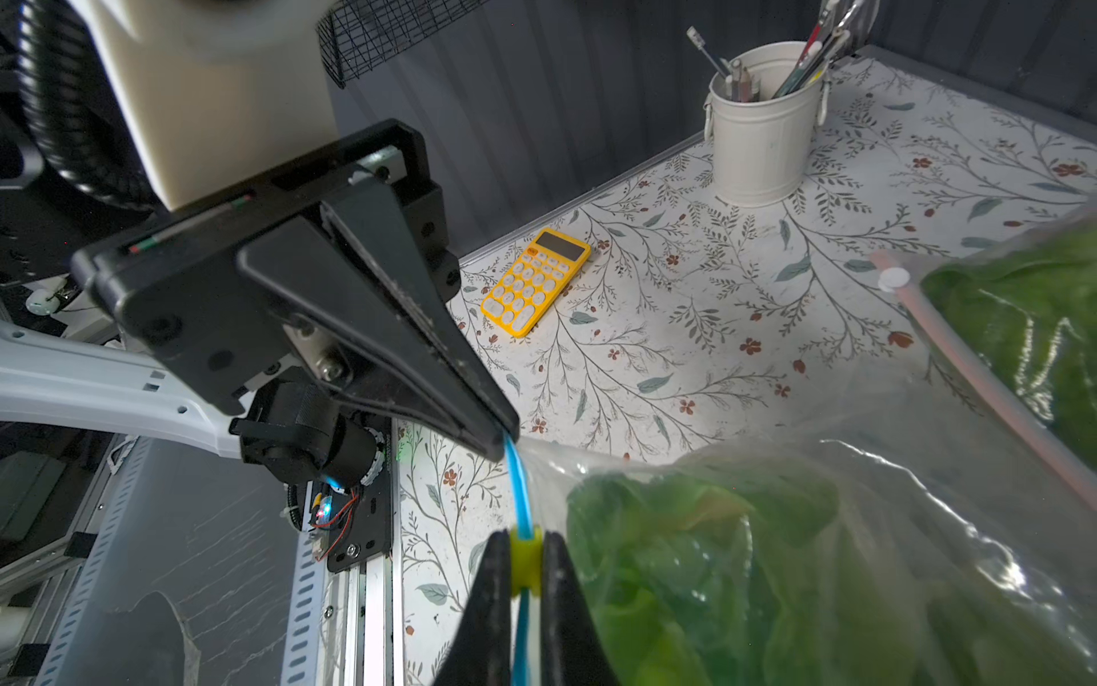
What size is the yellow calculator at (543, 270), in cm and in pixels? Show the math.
Actual size ≈ 13.9 cm
Edge pixels: (498, 325), (571, 236)
Apparent size = √((571 - 498)² + (325 - 236)²) = 115 px
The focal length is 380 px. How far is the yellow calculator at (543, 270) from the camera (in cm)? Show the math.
Distance from the camera = focal length × actual size / apparent size = 380 × 13.9 / 115 = 45.9 cm
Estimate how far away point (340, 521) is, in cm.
39.9
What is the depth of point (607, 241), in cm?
48.4
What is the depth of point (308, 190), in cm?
11.1
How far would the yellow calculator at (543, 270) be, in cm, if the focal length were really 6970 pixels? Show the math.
Distance from the camera = focal length × actual size / apparent size = 6970 × 13.9 / 115 = 842.5 cm
